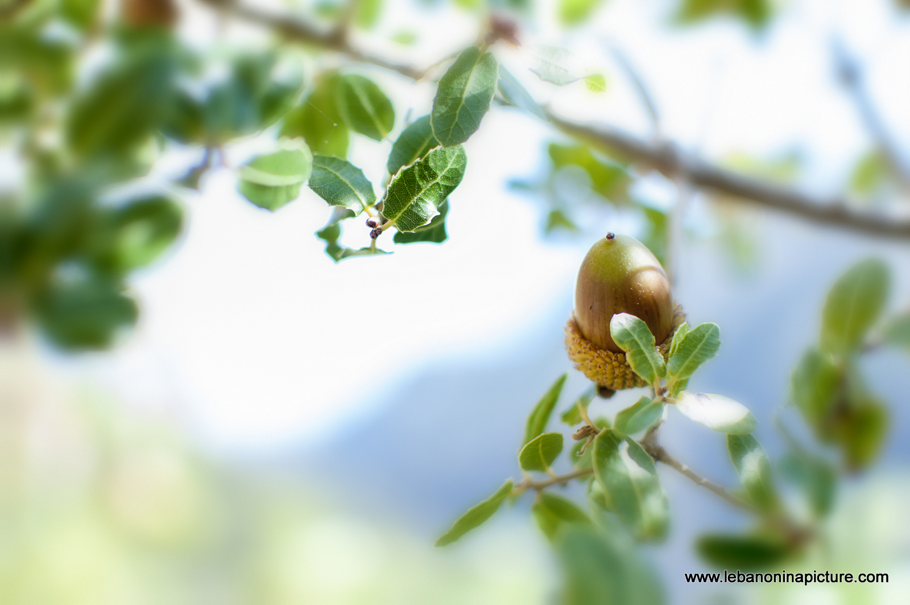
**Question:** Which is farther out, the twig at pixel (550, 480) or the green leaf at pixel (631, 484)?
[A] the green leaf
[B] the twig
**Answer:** B

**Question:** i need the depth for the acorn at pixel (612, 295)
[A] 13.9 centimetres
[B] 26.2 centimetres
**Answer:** A

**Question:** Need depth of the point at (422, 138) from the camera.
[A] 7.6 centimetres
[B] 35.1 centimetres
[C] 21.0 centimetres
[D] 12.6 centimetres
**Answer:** D

